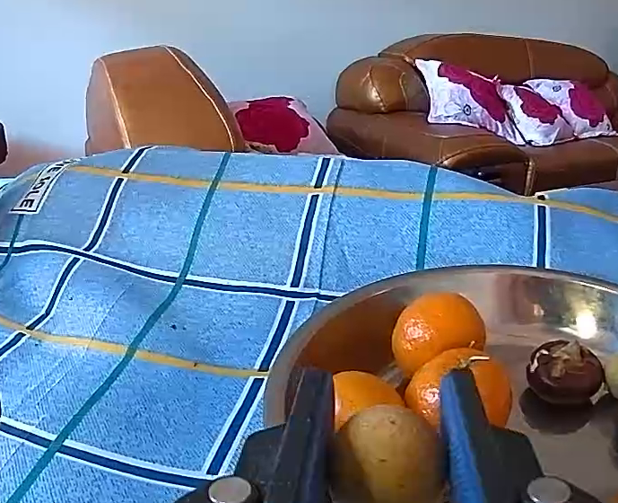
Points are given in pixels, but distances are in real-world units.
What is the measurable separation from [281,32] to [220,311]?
2408mm

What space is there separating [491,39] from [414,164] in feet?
9.067

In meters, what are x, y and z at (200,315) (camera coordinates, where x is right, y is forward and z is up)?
(-0.068, 0.338, -0.040)

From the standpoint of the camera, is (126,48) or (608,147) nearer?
(126,48)

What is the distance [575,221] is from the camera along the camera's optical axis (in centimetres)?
33.9

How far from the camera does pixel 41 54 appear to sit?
2.089 meters

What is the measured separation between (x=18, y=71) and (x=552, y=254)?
238.5 centimetres

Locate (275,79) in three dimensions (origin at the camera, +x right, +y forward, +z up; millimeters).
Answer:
(-172, 2571, 823)

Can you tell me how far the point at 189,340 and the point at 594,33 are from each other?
391.4 centimetres

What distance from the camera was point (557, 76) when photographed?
287.6cm

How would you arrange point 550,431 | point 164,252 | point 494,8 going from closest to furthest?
point 550,431
point 164,252
point 494,8

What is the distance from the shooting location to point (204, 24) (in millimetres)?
2338

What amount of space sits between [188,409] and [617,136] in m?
3.044

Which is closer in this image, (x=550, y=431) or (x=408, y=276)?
(x=550, y=431)

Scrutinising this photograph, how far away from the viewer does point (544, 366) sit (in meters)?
0.251

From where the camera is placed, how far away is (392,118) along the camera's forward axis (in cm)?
238.7

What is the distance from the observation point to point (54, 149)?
226.2 centimetres

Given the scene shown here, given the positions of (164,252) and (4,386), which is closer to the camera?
(4,386)

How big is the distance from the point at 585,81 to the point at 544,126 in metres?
0.954

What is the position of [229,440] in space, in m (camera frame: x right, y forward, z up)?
(-0.037, 0.237, -0.084)

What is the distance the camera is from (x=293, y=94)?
103.73 inches

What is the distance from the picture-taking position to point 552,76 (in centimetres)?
285.4

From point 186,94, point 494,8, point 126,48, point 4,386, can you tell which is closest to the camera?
point 4,386
